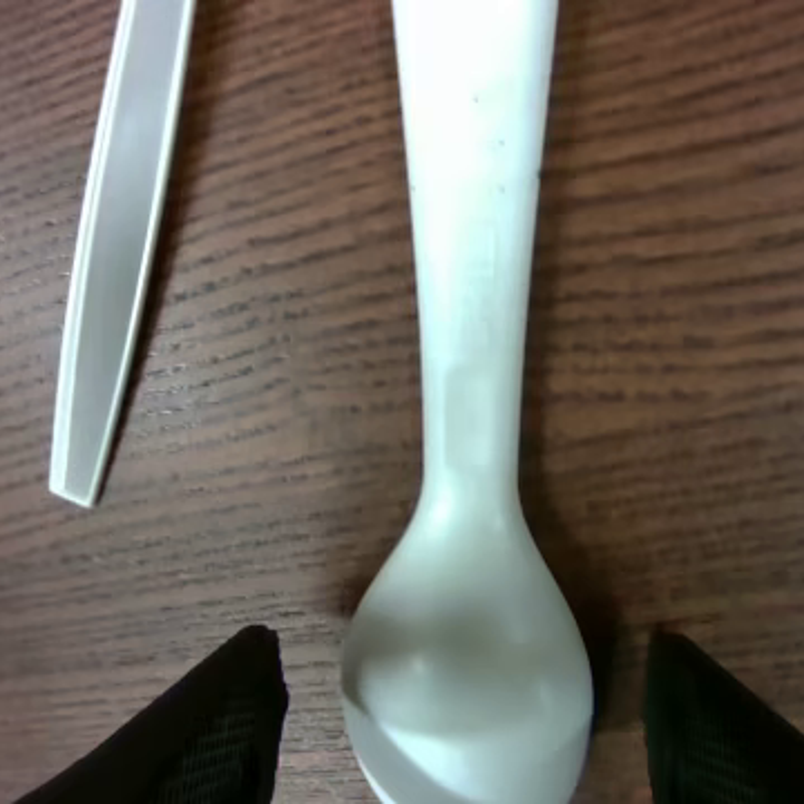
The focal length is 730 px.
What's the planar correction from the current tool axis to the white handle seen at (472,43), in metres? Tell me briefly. The gripper should go 0.001 metres right and 0.074 metres up.
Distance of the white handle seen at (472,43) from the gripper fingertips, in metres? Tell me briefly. Around 0.076 metres to the white handle seen at (472,43).
